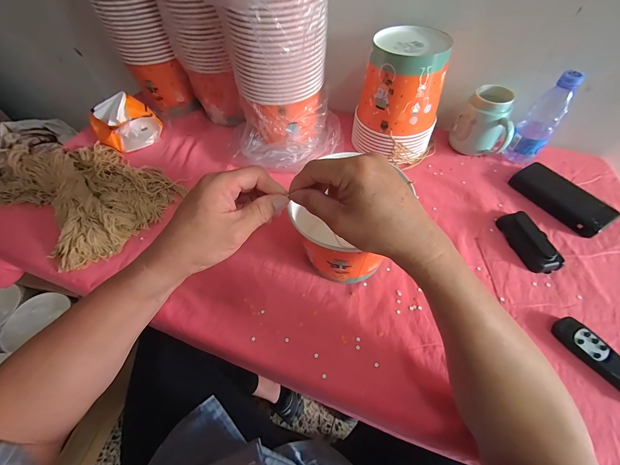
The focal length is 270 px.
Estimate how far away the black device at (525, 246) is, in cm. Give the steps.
Endpoints: (508, 214), (552, 272)
True span ≈ 11.8 cm
Apparent span = √((552 - 508)² + (272 - 214)²) = 73 px
Distance = focal length × true span / apparent span = 270 × 11.8 / 73 = 43.6 cm
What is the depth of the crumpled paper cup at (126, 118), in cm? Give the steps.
Endpoints: (97, 139), (151, 109)
True span ≈ 14.1 cm
Apparent span = √((151 - 97)² + (139 - 109)²) = 62 px
Distance = focal length × true span / apparent span = 270 × 14.1 / 62 = 61.4 cm
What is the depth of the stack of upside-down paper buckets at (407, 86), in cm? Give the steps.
Endpoints: (425, 27), (392, 162)
True span ≈ 27.0 cm
Apparent span = √((425 - 392)² + (162 - 27)²) = 139 px
Distance = focal length × true span / apparent span = 270 × 27.0 / 139 = 52.4 cm
